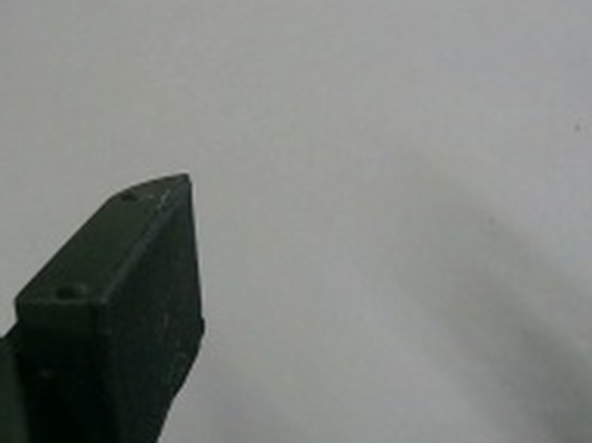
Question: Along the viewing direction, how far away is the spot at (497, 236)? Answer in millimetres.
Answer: about 152 mm

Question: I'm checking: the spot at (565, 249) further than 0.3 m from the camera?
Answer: no

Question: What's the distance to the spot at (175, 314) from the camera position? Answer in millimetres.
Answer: about 93 mm

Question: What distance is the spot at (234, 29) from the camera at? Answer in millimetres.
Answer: about 223 mm

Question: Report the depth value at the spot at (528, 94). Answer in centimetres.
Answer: about 16.7 cm

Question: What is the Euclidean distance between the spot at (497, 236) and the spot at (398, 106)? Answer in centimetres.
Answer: about 4.9 cm

